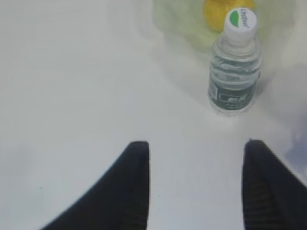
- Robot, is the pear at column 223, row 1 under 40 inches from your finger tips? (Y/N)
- Y
